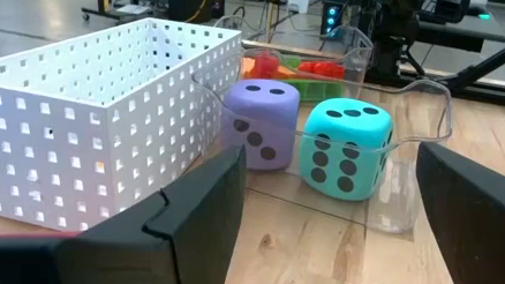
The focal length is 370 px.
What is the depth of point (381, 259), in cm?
31.5
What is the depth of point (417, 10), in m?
0.537
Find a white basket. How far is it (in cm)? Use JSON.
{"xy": [70, 112], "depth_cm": 26.3}
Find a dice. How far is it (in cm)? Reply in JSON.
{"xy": [341, 170], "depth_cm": 36.7}
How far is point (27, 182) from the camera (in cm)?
29.2
